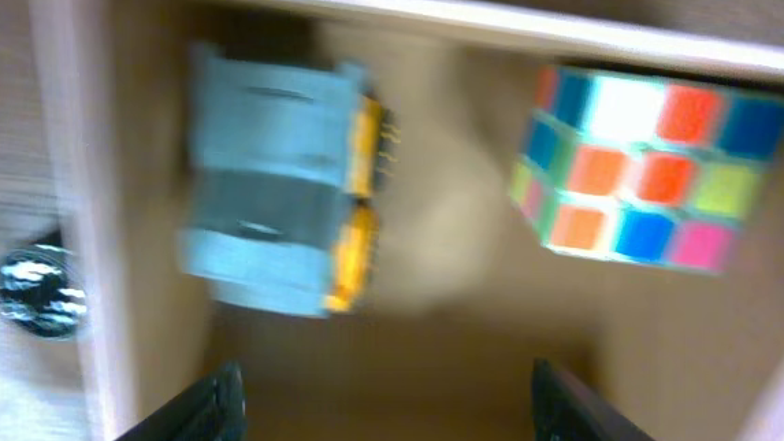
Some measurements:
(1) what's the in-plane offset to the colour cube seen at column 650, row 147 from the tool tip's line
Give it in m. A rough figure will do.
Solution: right: 0.08 meters / up: 0.04 meters
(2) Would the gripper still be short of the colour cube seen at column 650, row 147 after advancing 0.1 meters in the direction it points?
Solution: no
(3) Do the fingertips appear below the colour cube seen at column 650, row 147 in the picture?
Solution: yes
